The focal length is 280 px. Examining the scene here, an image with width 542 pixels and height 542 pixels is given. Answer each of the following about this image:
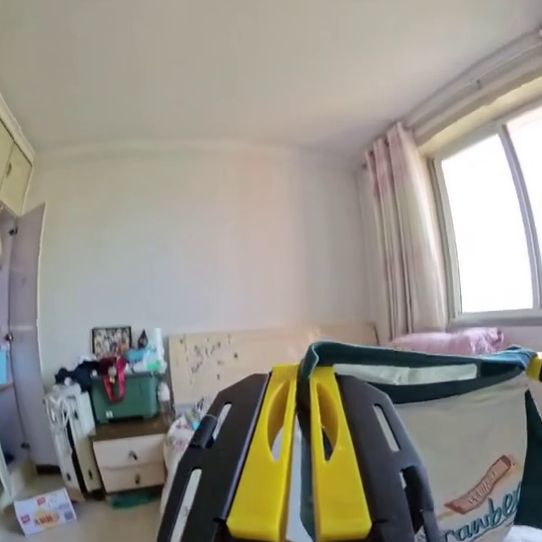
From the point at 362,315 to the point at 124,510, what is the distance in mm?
2646

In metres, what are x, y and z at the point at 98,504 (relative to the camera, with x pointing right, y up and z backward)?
(-1.219, -1.382, -1.184)

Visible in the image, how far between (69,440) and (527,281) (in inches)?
129.17

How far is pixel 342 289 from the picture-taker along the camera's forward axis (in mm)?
2724

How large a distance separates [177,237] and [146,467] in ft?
5.95

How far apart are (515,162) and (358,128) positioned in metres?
1.51

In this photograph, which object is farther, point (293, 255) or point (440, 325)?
point (293, 255)

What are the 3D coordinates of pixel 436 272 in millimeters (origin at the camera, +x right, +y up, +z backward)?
(1300, 53, -2001)

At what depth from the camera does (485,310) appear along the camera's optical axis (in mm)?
1745

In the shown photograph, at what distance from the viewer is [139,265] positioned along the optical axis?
2275 millimetres

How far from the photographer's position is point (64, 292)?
2.04 m

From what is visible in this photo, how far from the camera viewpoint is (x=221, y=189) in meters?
2.65

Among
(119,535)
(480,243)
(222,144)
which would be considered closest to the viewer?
(119,535)

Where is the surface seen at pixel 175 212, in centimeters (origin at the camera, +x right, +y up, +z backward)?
(-84.2, 55.0, -247.8)

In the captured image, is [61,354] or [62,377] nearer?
[62,377]

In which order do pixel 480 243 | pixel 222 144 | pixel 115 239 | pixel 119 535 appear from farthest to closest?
pixel 222 144 → pixel 115 239 → pixel 480 243 → pixel 119 535

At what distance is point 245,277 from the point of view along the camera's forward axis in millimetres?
2483

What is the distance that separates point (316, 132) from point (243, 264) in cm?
153.7

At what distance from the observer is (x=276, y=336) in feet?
7.83

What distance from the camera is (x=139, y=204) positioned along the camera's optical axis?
7.924 ft

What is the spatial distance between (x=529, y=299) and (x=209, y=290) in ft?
8.12

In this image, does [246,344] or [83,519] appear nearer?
[83,519]

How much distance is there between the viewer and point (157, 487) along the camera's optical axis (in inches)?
52.55
